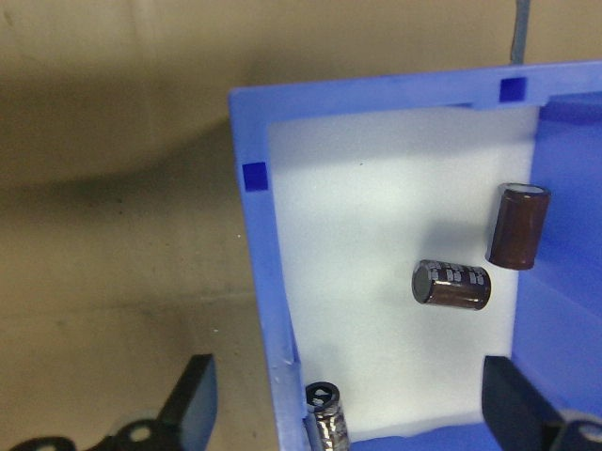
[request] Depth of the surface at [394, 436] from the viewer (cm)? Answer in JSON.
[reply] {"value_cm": 38}
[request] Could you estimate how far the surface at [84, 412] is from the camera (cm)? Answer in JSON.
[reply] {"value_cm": 32}
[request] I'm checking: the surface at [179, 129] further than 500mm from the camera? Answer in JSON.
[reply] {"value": false}
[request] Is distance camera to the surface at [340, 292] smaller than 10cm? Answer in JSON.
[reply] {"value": false}
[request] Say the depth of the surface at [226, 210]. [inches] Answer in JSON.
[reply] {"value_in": 12}
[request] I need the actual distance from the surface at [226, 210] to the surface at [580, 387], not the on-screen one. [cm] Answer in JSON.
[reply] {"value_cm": 28}
